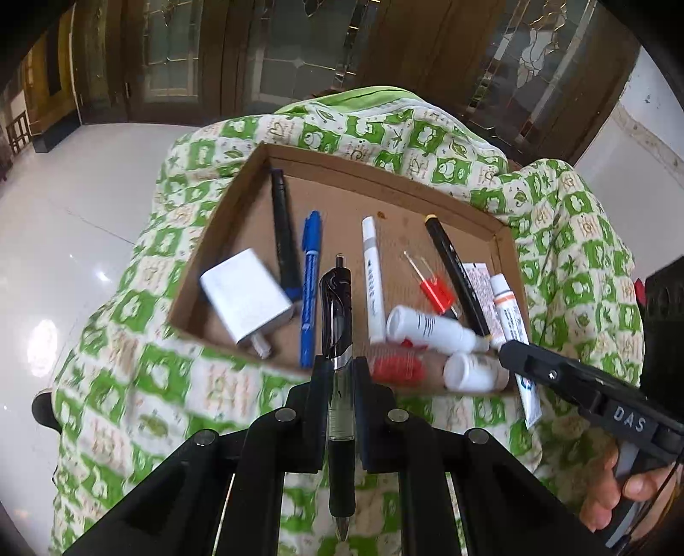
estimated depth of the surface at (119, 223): 28.2 in
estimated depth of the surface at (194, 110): 40.1 in
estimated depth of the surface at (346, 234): 9.7 in
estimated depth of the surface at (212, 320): 7.1 in
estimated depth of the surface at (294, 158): 9.8 in
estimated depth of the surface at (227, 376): 6.5 in
